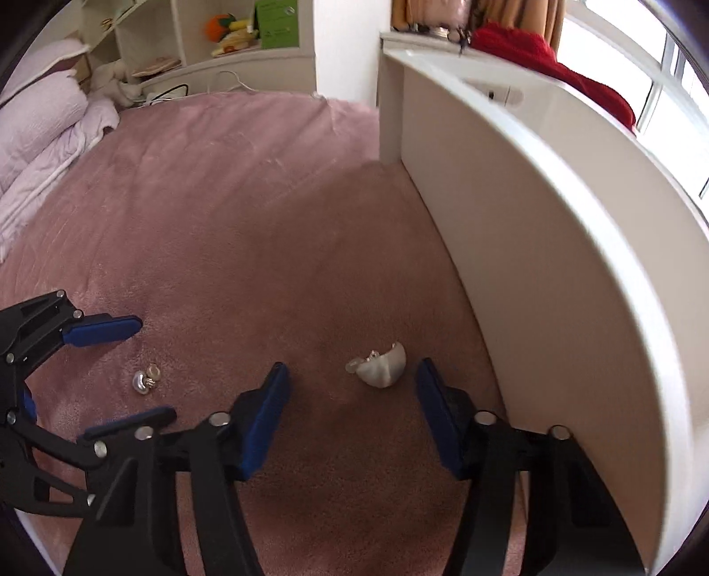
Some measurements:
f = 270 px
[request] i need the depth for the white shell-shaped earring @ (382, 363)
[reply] 11.9 centimeters
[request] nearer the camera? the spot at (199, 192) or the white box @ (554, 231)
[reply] The white box @ (554, 231)
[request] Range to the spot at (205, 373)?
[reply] 12.3 centimeters
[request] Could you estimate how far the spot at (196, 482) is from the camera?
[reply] 4.7 centimeters
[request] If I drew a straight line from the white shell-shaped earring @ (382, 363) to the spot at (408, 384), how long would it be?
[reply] 1.7 centimeters
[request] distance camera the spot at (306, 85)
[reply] 38.8 centimeters
